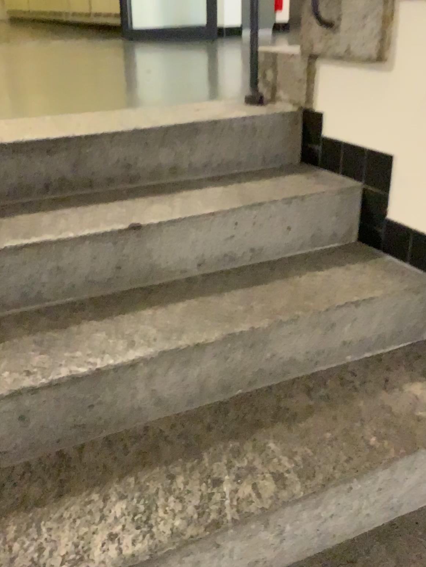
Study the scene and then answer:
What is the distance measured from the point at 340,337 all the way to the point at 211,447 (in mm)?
416

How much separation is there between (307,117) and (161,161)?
1.55 feet

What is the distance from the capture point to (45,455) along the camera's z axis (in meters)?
1.11

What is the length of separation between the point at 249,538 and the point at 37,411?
0.44 meters

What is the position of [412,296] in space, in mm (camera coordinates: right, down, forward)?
(480, 31, 1426)

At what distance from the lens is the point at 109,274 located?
4.46ft

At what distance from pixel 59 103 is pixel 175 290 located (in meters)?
0.93

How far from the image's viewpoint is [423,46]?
1313 mm

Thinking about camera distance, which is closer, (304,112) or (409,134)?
(409,134)

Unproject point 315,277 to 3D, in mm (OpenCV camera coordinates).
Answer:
(251, -15, 1444)

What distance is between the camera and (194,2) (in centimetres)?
457

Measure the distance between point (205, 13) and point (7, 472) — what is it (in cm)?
434

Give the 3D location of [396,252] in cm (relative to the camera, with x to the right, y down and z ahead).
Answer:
(47, -8, 152)

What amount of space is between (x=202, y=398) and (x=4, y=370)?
0.41m

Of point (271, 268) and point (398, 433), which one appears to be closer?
point (398, 433)

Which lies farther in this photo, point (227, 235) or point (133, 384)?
point (227, 235)

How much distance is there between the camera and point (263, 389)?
4.26 feet

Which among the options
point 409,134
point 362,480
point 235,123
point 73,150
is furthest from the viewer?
point 235,123

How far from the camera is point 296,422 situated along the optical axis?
1192 mm

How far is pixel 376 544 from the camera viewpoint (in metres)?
1.11

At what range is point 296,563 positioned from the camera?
1077 mm

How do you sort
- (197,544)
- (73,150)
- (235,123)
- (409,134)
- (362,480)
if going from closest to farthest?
(197,544), (362,480), (409,134), (73,150), (235,123)

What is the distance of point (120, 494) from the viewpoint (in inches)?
40.2
